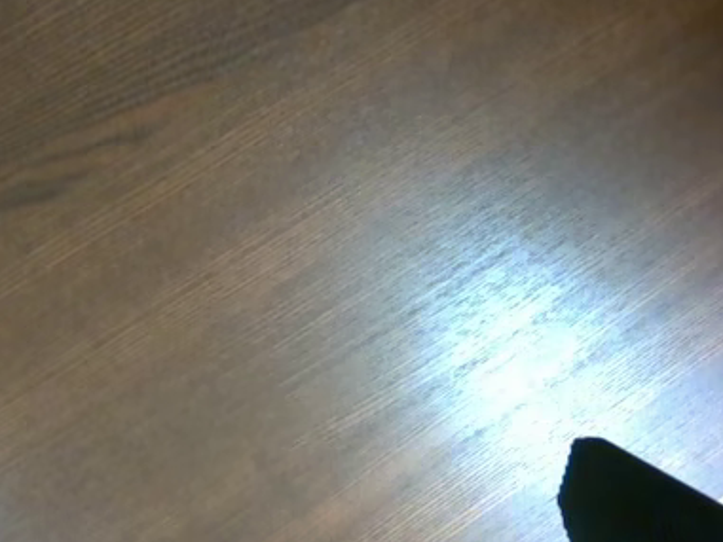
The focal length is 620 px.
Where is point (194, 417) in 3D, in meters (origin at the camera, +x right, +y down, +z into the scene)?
(-0.088, 0.077, 0.318)

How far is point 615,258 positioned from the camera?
14.72 inches

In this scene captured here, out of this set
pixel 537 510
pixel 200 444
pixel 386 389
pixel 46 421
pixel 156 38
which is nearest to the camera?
pixel 156 38

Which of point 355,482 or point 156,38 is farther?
point 355,482

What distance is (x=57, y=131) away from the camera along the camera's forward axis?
26.7cm

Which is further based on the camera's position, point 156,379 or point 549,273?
point 549,273

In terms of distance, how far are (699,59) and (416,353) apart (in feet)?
0.733

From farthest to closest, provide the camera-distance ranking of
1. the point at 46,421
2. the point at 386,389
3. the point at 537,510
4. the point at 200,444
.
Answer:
the point at 537,510 > the point at 386,389 > the point at 200,444 > the point at 46,421

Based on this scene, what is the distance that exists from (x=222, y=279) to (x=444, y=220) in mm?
121

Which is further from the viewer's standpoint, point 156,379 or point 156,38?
point 156,379

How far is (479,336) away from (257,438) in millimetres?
134

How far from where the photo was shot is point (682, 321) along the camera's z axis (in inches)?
15.64

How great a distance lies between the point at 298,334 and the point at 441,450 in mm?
111

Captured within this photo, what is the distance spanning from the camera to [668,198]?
0.376 meters

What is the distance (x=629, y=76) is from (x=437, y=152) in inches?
4.54

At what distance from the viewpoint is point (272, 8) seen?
286mm

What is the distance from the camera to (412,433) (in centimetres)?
35.9

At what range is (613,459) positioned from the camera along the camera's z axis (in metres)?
0.091

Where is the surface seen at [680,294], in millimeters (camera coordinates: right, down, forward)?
(183, 13, 393)

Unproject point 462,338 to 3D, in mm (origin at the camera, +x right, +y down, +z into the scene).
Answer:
(54, 37, 355)

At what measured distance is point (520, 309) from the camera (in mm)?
362

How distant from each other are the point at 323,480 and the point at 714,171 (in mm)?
282

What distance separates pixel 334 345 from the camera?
333 mm
